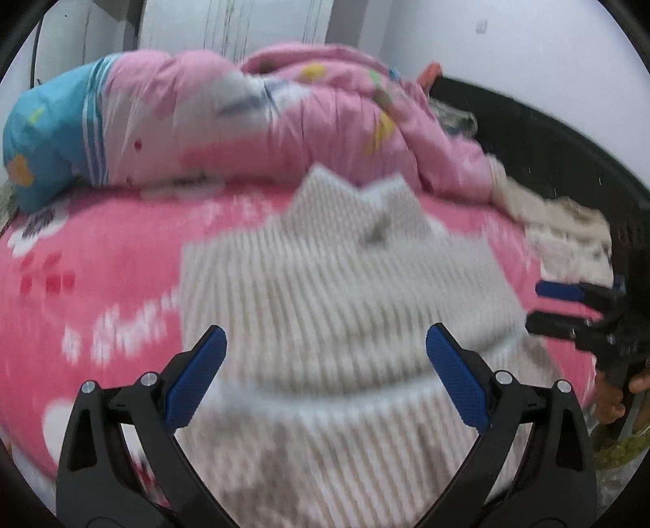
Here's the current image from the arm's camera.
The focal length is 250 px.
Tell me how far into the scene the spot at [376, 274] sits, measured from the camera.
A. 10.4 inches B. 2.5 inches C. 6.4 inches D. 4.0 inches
A
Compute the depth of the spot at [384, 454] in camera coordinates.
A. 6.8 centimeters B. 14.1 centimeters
B
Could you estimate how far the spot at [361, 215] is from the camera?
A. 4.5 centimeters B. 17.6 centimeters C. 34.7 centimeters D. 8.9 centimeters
C
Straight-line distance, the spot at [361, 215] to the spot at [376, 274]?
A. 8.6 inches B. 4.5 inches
B
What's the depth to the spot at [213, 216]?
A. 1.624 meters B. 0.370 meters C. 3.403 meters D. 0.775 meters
B
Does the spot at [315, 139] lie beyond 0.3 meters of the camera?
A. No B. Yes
B
